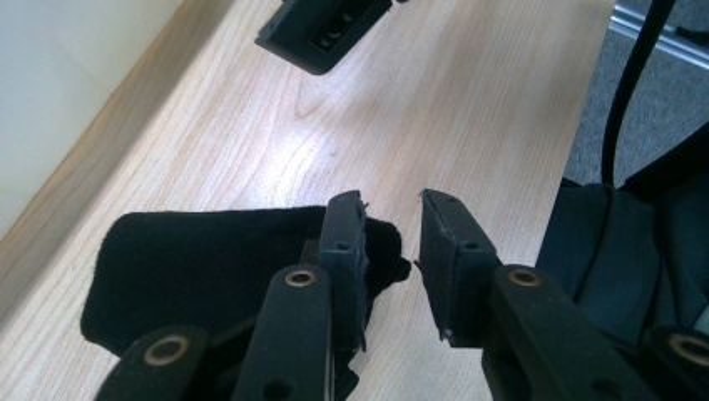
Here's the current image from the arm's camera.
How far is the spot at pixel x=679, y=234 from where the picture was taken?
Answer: about 245 mm
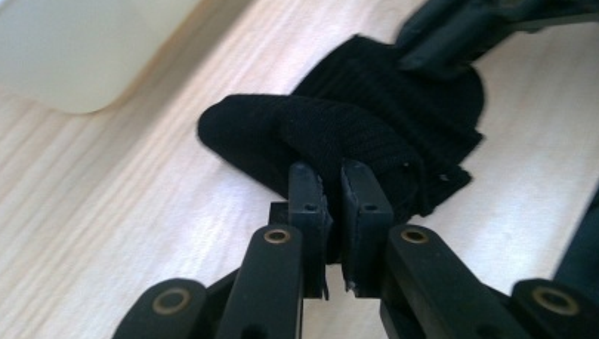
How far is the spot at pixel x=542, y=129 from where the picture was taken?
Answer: about 164 mm
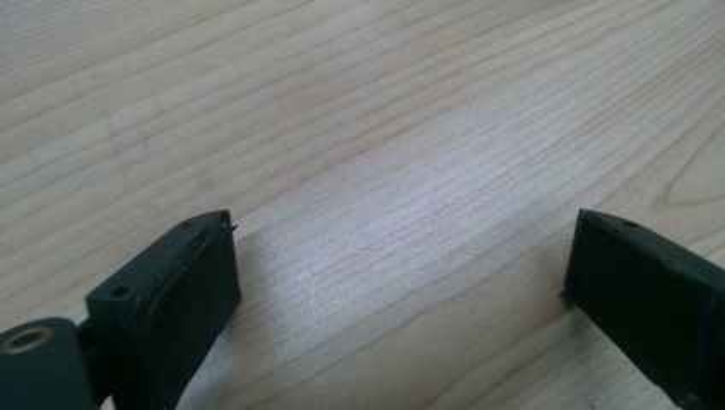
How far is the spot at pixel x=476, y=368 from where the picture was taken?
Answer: about 92 mm
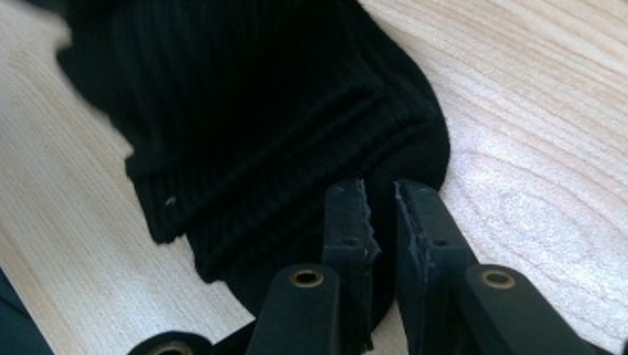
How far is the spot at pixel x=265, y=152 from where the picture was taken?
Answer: about 98 mm
